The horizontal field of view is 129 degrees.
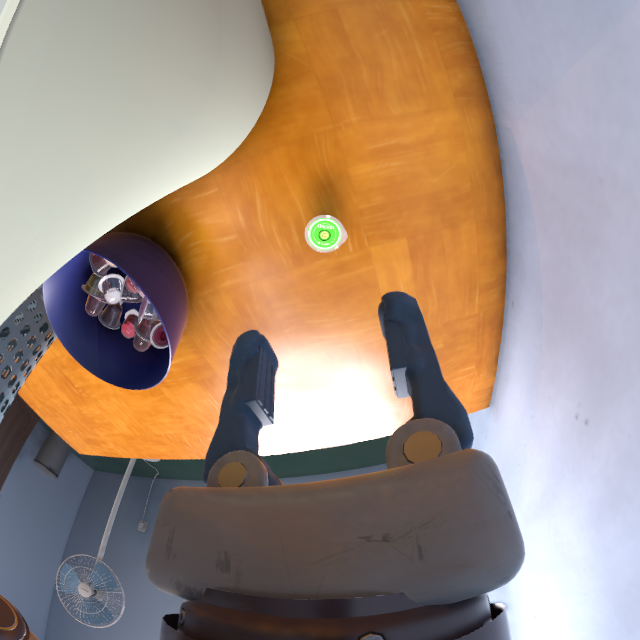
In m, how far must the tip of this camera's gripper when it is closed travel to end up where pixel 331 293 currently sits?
0.180

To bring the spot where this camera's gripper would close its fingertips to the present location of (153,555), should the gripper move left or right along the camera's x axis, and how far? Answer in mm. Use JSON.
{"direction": "left", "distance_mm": 36}

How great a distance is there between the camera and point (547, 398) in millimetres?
231

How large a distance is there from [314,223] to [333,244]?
25 mm

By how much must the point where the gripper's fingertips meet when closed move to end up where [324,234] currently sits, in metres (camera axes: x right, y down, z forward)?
(0.002, -0.079, 0.113)

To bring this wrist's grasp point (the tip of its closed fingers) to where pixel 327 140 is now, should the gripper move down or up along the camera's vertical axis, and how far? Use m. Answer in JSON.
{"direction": "up", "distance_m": 0.162}

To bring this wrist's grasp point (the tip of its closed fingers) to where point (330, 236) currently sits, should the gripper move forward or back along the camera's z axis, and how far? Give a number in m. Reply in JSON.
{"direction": "forward", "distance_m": 0.114}

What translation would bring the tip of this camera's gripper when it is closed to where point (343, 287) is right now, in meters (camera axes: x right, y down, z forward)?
(0.022, -0.040, 0.172)

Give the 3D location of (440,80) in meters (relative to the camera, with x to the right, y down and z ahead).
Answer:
(0.108, -0.214, 0.173)

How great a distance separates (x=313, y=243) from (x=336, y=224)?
26 millimetres

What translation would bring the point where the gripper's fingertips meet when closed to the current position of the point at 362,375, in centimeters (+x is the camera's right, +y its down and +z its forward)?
(5.4, 6.8, 24.5)

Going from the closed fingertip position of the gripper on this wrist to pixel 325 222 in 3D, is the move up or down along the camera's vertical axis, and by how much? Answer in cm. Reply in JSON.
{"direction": "up", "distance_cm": 8.8}

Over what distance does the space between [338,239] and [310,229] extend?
1.01 inches

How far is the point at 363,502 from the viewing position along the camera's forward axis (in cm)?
4.0

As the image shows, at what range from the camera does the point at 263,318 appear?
31.7 cm

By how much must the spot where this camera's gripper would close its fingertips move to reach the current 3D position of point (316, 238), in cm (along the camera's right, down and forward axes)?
(-0.5, -7.6, 11.5)

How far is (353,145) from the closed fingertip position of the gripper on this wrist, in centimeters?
18.5

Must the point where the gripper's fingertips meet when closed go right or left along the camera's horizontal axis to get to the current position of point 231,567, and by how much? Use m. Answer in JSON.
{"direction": "left", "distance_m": 0.017}

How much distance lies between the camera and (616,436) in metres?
0.118

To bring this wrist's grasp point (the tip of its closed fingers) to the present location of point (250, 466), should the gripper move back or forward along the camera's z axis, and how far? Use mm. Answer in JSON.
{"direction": "back", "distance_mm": 55}
